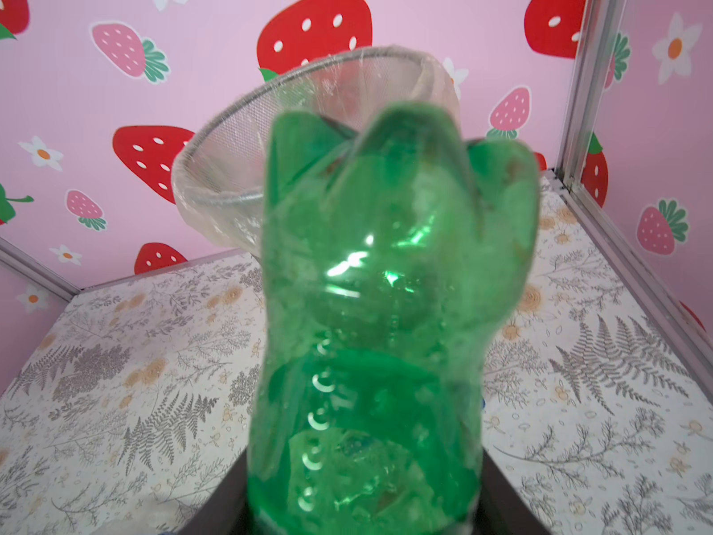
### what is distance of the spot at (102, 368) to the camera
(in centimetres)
Maybe 58.3 cm.

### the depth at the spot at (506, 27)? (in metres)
Somewhere near 0.417 m.

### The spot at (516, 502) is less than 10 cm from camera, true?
yes

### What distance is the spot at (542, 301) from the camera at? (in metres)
I'd estimate 0.398 m.

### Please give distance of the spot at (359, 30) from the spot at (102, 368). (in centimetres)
It comes to 71.1 cm.

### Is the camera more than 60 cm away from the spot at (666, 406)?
no

